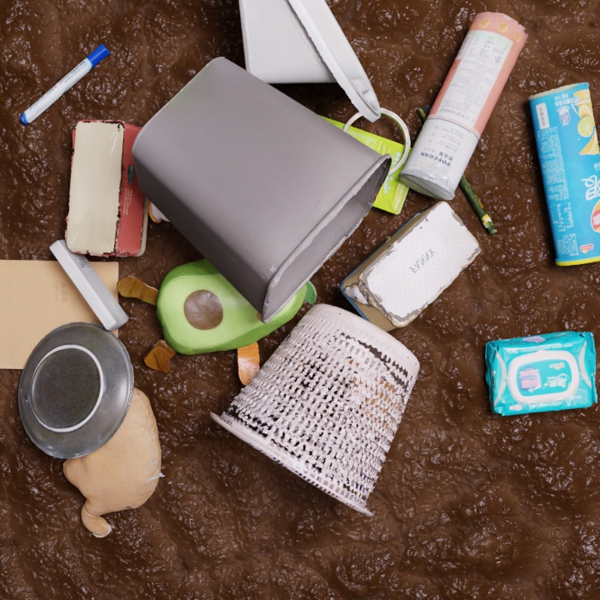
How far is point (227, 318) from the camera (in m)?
0.931
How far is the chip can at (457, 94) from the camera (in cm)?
91.9
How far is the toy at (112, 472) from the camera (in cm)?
102.0
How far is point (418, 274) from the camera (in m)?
0.902
